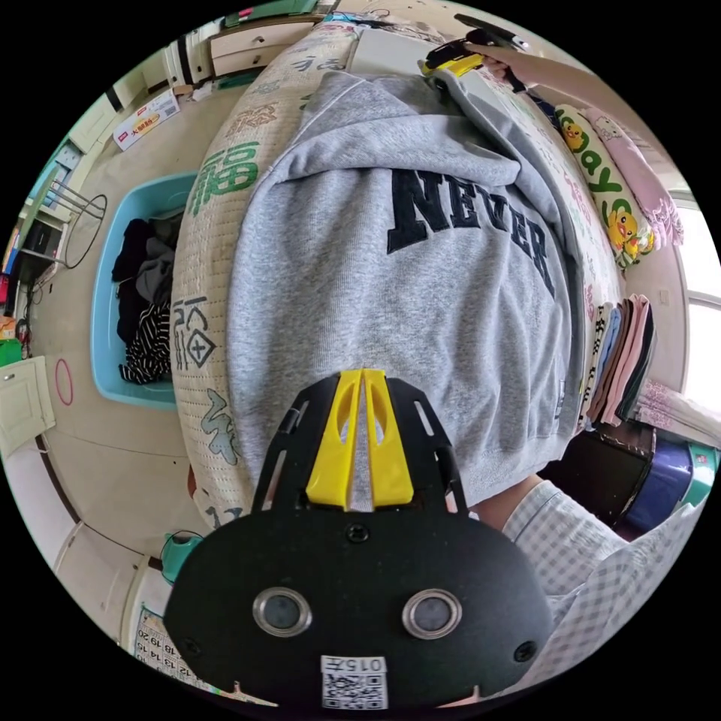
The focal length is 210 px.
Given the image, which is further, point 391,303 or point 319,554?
point 391,303

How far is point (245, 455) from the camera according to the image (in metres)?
0.161

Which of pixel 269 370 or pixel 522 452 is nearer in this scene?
pixel 269 370

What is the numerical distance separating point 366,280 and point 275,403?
125 millimetres

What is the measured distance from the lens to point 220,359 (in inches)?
6.25

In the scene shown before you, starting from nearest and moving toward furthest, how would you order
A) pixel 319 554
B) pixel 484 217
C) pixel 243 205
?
pixel 319 554 < pixel 243 205 < pixel 484 217

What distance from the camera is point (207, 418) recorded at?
163 mm

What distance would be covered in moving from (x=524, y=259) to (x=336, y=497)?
348 mm

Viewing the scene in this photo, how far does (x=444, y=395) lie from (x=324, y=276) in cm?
15.9

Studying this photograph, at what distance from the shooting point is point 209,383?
0.160 metres

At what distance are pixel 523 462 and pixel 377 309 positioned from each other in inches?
11.45

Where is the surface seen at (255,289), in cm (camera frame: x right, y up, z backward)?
(-8.7, 6.4, -15.2)

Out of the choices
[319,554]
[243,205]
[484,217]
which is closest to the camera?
[319,554]

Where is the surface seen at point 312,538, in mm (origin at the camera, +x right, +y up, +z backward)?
(-13, -45, -44)

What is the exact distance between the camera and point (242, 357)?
151 millimetres

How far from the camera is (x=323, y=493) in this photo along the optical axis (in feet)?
0.200

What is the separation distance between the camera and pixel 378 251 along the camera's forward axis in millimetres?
168

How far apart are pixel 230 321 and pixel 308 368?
0.073m

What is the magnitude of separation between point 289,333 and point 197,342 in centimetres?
9.2

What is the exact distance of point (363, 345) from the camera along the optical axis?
17.8 cm

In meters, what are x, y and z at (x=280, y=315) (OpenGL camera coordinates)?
(-0.066, 0.043, -0.160)

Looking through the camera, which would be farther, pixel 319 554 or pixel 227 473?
pixel 227 473

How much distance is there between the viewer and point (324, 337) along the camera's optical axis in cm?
15.6
